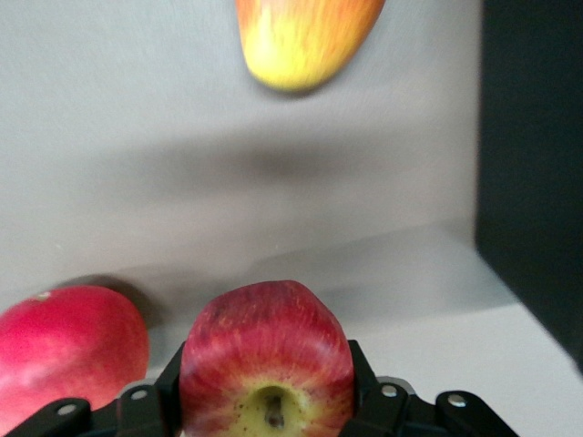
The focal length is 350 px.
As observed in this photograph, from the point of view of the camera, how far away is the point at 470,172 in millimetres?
200

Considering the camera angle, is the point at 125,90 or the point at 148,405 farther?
the point at 125,90

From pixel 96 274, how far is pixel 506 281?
0.755 feet

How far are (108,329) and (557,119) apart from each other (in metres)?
0.214

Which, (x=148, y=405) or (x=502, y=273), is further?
(x=502, y=273)

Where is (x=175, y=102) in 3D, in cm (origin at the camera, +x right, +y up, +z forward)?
(-5.9, 5.9, 17.3)

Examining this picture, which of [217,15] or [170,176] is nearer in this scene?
[217,15]

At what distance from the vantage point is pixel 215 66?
0.553ft

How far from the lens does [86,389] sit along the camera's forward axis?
0.160 meters

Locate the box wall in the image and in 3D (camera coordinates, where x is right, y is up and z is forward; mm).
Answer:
(533,164), at (101, 25, 148)

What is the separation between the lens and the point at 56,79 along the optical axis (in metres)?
0.164

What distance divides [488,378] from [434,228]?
0.139m

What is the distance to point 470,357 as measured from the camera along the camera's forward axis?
10.00 inches

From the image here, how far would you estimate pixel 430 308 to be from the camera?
23.4 cm

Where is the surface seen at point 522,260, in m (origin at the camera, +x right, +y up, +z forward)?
(0.110, -0.018, 0.168)

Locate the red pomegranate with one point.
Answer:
[64,350]

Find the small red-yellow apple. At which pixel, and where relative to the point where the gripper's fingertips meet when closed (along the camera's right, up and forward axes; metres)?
(268, 360), offset (0.001, 0.015, -0.043)

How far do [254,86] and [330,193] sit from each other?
69mm

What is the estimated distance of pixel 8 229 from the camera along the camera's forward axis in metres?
0.190

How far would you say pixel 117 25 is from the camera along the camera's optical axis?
15.8cm
